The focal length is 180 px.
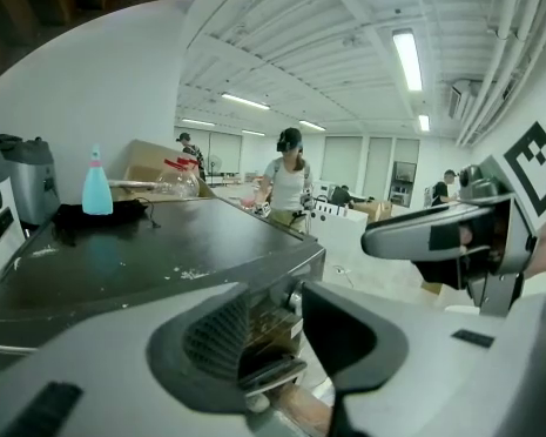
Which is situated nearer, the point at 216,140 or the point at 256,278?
the point at 256,278

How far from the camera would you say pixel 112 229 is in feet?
1.048

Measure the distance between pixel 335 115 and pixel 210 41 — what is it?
358.1 centimetres

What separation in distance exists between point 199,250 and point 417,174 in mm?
5768

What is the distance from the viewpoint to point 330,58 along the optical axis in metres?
1.781

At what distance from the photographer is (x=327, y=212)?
295.8cm

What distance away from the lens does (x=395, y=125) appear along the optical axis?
365.1cm

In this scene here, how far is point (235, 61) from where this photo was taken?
1.872m

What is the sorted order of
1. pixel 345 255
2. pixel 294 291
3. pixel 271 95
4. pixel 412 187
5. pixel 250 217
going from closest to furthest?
pixel 294 291 → pixel 250 217 → pixel 345 255 → pixel 271 95 → pixel 412 187

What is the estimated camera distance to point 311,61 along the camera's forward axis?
76.40 inches

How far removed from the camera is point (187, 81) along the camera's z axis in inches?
107.09

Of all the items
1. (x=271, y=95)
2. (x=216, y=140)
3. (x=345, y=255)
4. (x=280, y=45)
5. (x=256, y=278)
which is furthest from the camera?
(x=216, y=140)

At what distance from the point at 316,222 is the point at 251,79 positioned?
2878mm

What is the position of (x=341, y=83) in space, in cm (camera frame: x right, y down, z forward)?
(120.2, -232.5, 245.0)

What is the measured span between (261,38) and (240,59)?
480mm

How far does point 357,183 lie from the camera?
4854mm

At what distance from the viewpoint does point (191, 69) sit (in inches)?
89.84

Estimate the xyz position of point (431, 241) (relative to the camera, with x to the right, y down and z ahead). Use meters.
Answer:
(0.112, 0.019, 0.102)

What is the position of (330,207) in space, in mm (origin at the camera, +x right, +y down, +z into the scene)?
(1042, -191, 3113)

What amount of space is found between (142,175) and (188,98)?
387.0cm

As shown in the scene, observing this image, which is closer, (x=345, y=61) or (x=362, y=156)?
(x=345, y=61)

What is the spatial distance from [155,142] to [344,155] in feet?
16.563

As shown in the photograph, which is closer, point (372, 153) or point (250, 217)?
point (250, 217)
